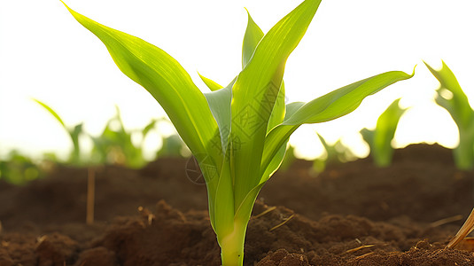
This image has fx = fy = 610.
Input: How long is the small sprout seen at <384, 135> from one end to the other in mm? Number only.
Output: 100
Input: The small sprout seen at <384, 135> width in mm? Number only.
Output: 48
Input: How far is the broad green leaf seen at <330, 108> from where the picture was taken in mm? Number only.
Output: 493
